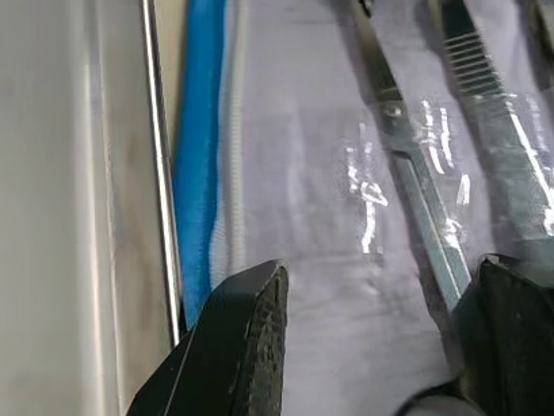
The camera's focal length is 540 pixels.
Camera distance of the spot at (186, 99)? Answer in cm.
12 cm.
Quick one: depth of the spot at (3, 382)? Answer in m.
0.11 m.
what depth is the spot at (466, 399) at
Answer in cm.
9 cm.
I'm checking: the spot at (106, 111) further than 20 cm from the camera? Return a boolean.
False
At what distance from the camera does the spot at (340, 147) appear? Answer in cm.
12 cm.
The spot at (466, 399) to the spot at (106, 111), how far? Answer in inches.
4 in.
